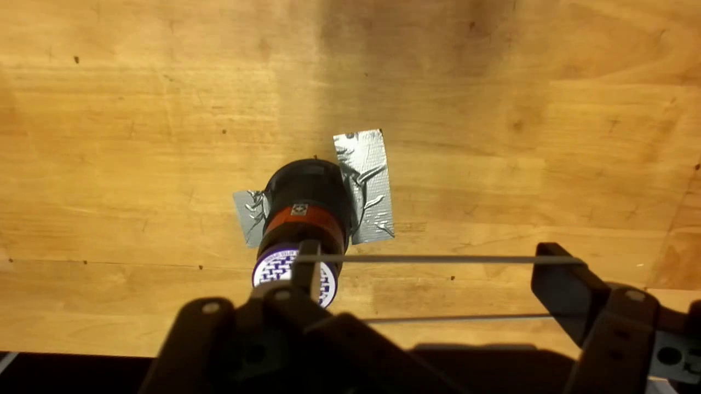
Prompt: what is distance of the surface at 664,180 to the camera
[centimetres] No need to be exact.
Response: 41 centimetres.

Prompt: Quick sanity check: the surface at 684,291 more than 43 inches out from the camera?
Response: No.

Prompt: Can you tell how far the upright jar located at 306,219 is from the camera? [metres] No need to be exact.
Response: 0.33 metres.

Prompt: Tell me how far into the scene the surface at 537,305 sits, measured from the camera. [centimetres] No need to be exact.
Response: 48 centimetres.

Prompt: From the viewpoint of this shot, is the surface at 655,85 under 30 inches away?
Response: Yes.

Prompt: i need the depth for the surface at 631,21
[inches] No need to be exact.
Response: 14 inches.

